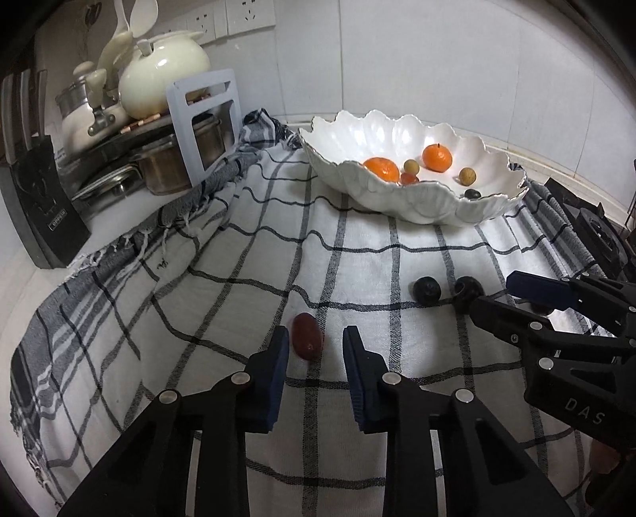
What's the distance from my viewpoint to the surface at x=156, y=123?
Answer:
0.219 m
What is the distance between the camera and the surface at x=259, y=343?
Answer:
0.157 m
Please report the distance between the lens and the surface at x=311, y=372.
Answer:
0.139 m
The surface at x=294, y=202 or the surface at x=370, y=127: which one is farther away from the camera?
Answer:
The surface at x=370, y=127
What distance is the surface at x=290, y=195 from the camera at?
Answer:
0.284 m
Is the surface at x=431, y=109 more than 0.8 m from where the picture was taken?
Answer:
No
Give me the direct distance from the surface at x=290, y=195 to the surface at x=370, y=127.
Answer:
0.188 m
